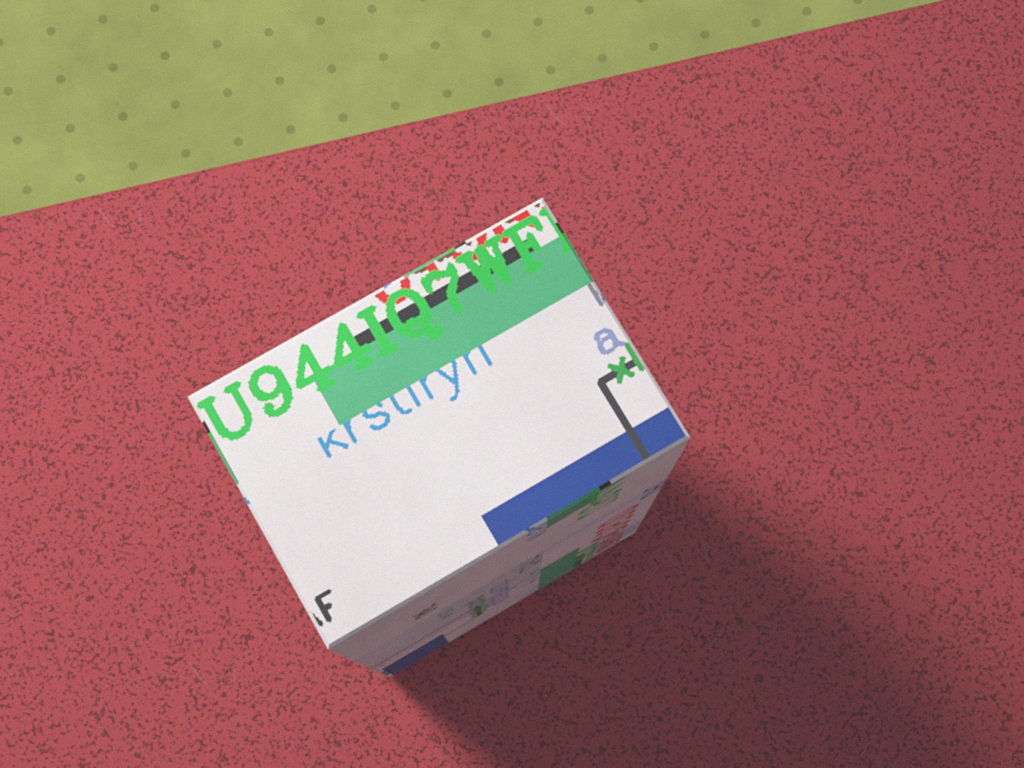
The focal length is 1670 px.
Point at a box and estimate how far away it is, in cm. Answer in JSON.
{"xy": [447, 442], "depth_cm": 37.1}
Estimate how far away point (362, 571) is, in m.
0.366
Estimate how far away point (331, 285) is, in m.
0.565
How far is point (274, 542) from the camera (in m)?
0.367
